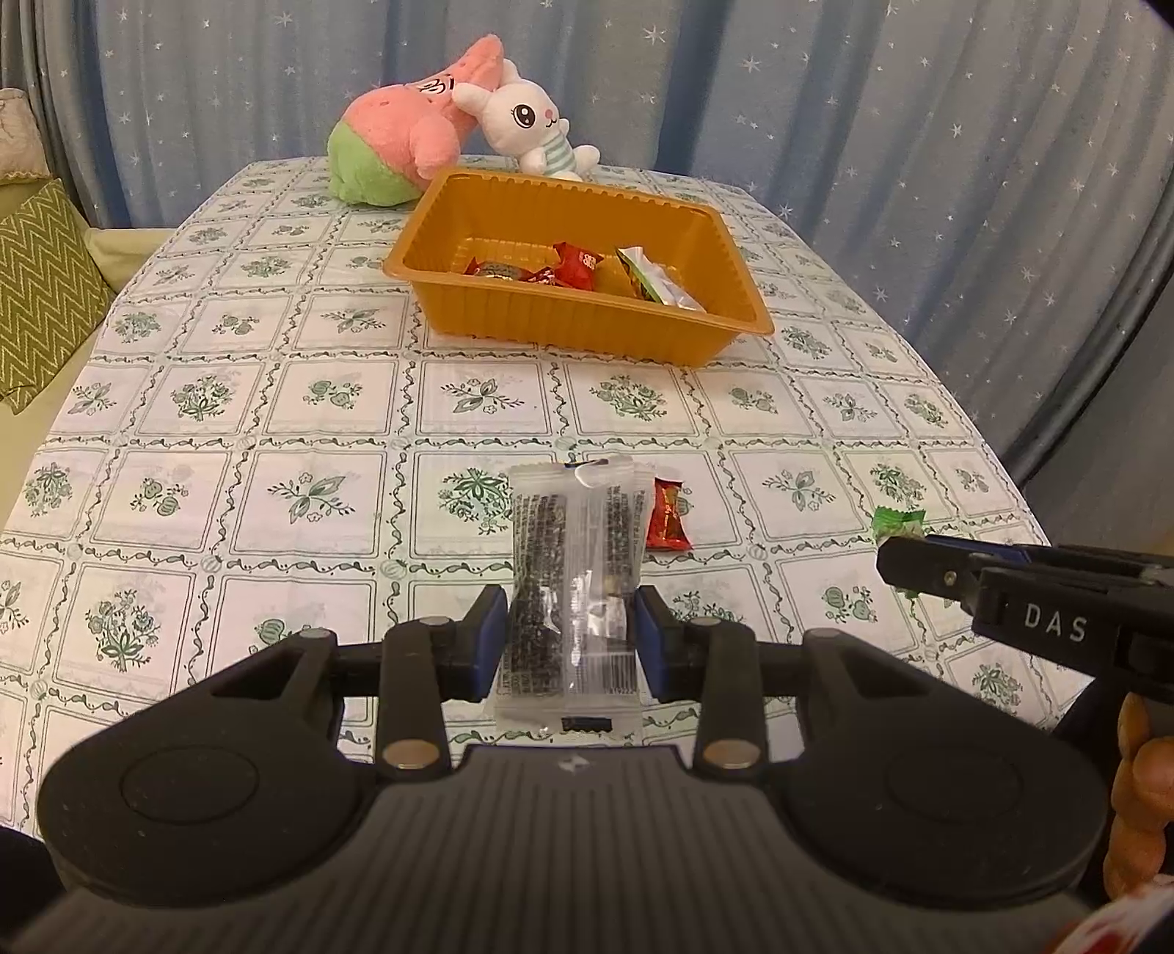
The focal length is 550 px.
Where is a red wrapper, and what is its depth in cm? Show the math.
Pixel: (666, 534)
Endpoints: (668, 549), (673, 481)
Size in the image = √((673 − 668)² + (549 − 481)²) = 68 px
Physical size ≈ 3.8 cm
Distance from the camera = focal length × physical size / size in the image = 550 × 3.8 / 68 = 30.7 cm
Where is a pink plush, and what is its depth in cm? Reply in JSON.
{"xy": [413, 124], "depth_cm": 45.9}
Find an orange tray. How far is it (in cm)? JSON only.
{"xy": [475, 213], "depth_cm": 47.4}
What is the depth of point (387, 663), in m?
0.082
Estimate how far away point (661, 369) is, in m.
0.404
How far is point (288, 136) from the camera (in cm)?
77.3
